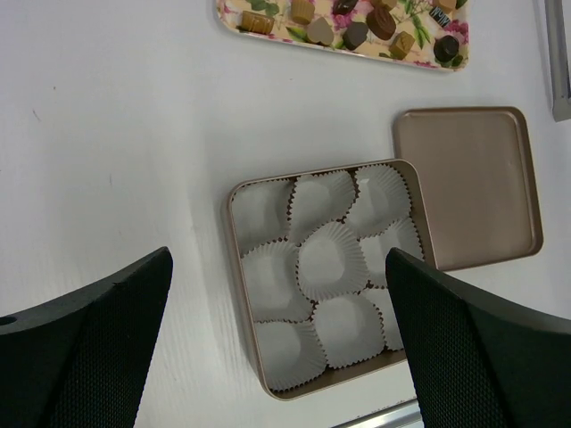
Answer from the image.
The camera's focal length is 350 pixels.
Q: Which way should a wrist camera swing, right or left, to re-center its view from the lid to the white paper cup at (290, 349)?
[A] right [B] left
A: [B]
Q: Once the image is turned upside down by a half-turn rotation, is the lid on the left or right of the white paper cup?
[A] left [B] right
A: [A]
